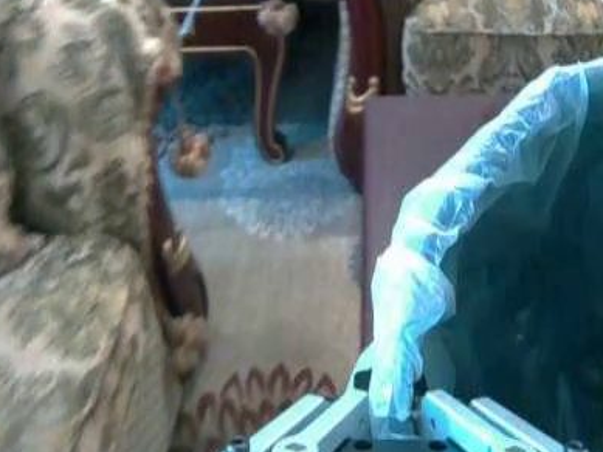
measured depth of the white liner at (465,228): 17.2 centimeters
estimated 3D distance, pixel (309,254) to pixel (254,27): 47.7 centimeters
distance camera to pixel (47,0): 80.8 centimeters
